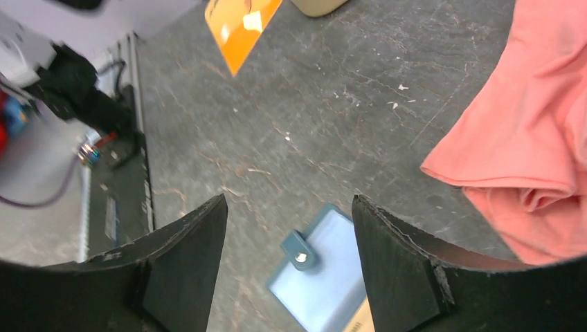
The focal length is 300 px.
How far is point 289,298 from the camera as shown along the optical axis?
267 mm

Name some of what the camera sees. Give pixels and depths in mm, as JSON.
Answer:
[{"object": "holder", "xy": [325, 266], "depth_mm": 266}, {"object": "held card", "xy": [239, 24], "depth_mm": 169}]

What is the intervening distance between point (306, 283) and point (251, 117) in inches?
9.24

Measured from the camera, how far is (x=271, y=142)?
1.231 feet

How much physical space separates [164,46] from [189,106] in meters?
0.227

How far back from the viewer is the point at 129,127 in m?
0.512

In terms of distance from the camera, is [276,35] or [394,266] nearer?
[394,266]

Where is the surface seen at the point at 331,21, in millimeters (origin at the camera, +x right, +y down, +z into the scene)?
(58, -211, 433)

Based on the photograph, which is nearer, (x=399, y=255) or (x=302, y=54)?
(x=399, y=255)

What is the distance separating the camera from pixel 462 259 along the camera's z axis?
2.74 inches

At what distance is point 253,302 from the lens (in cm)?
29.1

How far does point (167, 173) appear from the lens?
0.431 m

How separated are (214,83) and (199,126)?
0.277 ft

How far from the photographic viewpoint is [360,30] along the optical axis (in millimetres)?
401

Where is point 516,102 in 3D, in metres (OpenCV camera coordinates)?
(0.199, -0.058, 0.264)

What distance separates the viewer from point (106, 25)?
0.682m

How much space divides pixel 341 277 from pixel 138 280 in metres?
0.219
